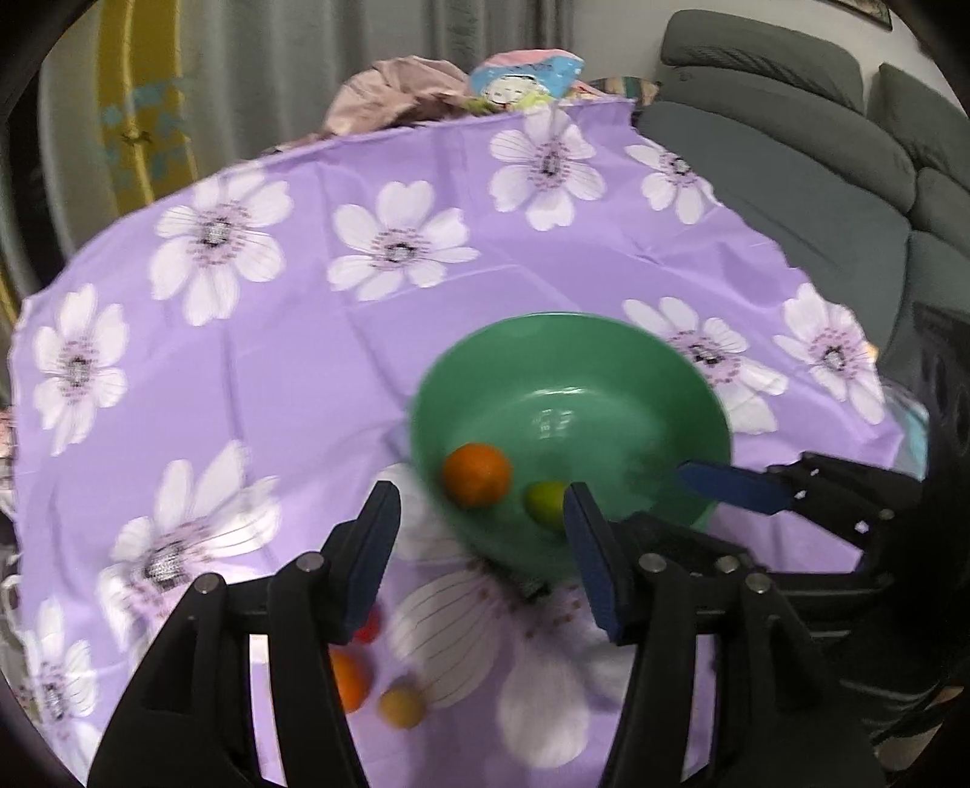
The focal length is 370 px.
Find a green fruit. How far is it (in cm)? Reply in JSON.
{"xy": [544, 496], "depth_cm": 23.6}
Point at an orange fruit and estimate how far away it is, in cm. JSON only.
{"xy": [476, 471], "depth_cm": 23.7}
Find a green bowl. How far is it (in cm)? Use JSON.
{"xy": [581, 397], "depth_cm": 31.0}
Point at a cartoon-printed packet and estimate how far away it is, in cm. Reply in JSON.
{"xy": [523, 77], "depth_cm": 48.6}
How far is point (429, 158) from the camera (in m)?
0.498
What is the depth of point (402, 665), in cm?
17.7
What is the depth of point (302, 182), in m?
0.444
